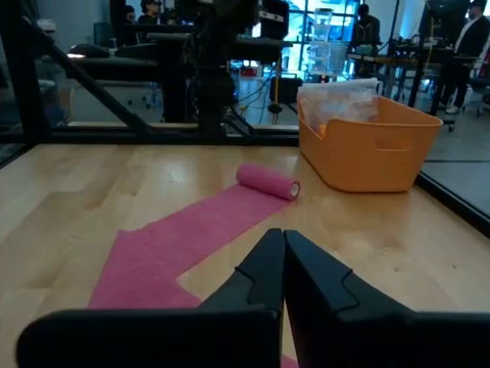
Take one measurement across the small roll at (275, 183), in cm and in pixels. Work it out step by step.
Actual size: about 10.4 cm
Edge pixels: (237, 170), (298, 191)
Apparent size = sqrt((298 - 237)^2 + (191 - 170)^2) = 65 px
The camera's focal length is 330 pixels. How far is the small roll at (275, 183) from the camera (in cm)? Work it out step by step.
Depth = focal length * actual size / apparent size = 330 * 10.4 / 65 = 52.8 cm
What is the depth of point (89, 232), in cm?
40.3
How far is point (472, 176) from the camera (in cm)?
294.6
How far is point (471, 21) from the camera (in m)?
4.06
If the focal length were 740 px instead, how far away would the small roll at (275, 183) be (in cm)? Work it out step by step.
Depth = focal length * actual size / apparent size = 740 * 10.4 / 65 = 118.4 cm
